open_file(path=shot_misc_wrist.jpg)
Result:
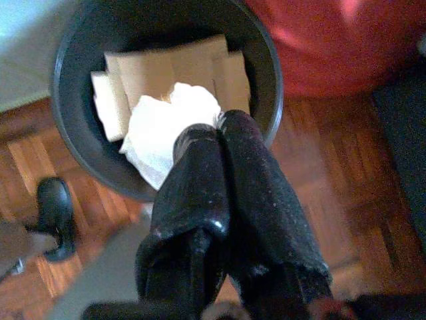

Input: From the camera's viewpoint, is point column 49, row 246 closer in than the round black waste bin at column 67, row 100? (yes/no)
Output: No.
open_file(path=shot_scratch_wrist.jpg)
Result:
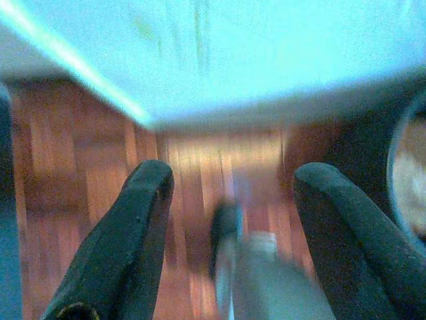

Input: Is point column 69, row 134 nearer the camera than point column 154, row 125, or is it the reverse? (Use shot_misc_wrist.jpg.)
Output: Point column 154, row 125.
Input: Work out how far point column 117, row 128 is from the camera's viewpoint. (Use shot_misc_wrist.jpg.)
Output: 45.4 centimetres.
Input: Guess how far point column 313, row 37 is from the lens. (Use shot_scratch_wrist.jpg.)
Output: 25.5 centimetres.
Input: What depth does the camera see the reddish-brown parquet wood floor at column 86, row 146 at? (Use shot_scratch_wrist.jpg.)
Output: 63.6 centimetres.
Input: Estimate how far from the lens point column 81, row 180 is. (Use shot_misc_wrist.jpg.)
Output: 62.8 centimetres.
